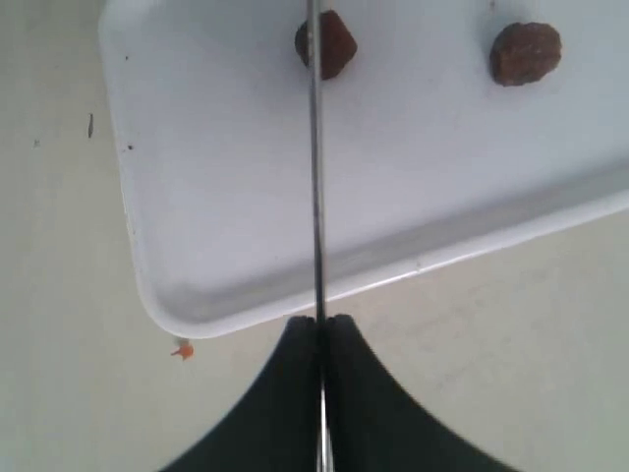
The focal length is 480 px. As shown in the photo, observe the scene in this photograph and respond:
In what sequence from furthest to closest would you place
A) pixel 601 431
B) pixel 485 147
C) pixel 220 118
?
1. pixel 220 118
2. pixel 485 147
3. pixel 601 431

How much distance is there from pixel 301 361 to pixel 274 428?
0.86 inches

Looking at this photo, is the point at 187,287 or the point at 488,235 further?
the point at 187,287

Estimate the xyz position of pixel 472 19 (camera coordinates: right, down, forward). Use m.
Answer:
(0.069, -0.085, 0.210)

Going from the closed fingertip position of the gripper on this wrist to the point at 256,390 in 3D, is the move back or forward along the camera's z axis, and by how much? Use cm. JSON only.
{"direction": "back", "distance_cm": 3.6}

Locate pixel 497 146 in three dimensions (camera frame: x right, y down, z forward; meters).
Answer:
(0.074, -0.028, 0.194)

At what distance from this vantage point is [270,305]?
19.6 cm

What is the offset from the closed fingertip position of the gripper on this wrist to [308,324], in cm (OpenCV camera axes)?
(-0.3, -0.9, -1.0)

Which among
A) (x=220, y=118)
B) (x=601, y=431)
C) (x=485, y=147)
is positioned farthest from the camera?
(x=220, y=118)

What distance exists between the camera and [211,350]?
0.20 meters

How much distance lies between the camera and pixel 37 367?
0.22m

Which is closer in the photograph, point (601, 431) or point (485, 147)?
point (601, 431)

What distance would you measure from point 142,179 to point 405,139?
12.3 centimetres

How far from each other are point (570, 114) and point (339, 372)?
0.16 m

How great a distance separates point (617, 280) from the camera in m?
0.17

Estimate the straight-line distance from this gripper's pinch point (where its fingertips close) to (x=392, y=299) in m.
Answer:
0.08

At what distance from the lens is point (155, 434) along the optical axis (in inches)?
7.82

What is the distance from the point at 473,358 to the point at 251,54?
166mm

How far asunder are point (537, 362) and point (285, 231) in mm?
107

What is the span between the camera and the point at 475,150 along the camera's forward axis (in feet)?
0.64

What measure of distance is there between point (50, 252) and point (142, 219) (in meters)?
0.05

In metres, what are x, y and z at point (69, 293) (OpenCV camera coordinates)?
(-0.112, 0.035, 0.224)

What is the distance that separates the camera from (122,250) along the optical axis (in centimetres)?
22.4

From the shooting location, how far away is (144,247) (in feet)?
0.72

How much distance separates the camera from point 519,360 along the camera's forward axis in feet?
0.58

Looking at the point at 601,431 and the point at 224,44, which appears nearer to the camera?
the point at 601,431

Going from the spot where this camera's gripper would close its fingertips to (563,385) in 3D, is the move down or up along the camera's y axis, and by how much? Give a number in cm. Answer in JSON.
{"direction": "down", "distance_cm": 2.5}
